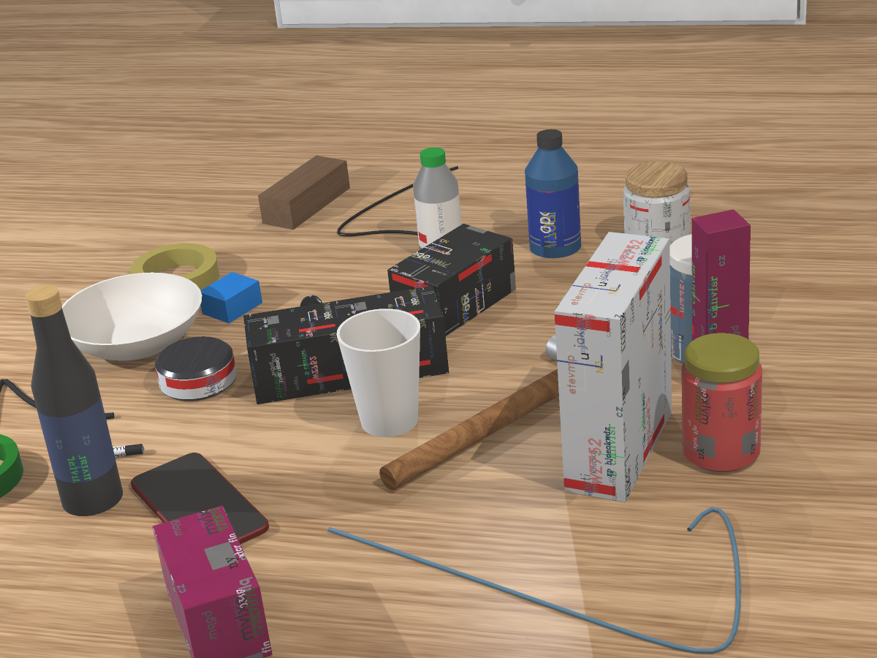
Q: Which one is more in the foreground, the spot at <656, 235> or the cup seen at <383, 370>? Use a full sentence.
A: Out of the spot at <656, 235> and the cup seen at <383, 370>, closest to the camera is the cup seen at <383, 370>.
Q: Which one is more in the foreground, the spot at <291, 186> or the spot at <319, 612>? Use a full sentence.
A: Out of the spot at <291, 186> and the spot at <319, 612>, closest to the camera is the spot at <319, 612>.
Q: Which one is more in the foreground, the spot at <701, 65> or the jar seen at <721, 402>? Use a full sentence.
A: Out of the spot at <701, 65> and the jar seen at <721, 402>, closest to the camera is the jar seen at <721, 402>.
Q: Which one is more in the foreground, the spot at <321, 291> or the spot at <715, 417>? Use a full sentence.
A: Out of the spot at <321, 291> and the spot at <715, 417>, closest to the camera is the spot at <715, 417>.
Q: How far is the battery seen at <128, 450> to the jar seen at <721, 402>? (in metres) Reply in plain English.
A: Straight-line distance, the battery seen at <128, 450> to the jar seen at <721, 402>: 0.60 metres.
